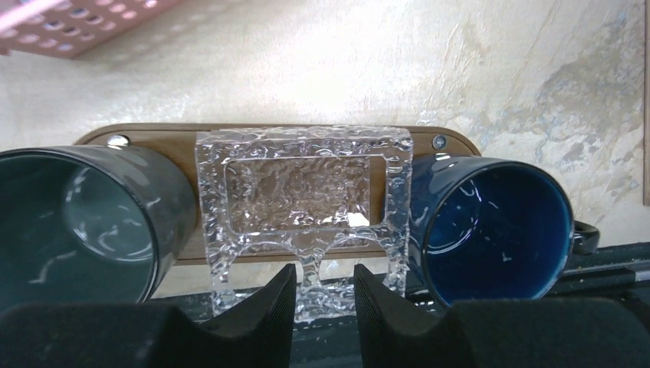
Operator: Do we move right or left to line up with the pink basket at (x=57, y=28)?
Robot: left
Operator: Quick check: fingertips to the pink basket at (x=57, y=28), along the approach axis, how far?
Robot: 10.3 cm
